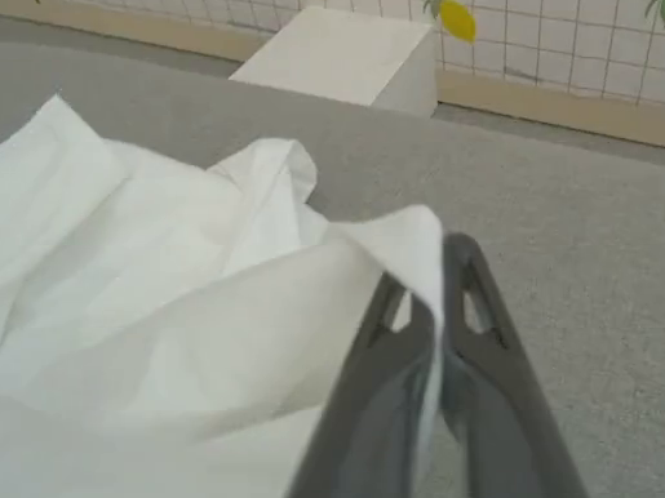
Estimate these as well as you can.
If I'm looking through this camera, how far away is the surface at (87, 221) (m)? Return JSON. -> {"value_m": 0.331}
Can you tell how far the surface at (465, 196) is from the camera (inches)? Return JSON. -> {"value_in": 13.7}
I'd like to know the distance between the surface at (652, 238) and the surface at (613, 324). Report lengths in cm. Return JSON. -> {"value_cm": 6.4}
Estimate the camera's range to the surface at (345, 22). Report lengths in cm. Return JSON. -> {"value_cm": 93.4}
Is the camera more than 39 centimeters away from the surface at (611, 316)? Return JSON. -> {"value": false}
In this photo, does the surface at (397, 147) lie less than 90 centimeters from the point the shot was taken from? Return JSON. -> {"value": true}
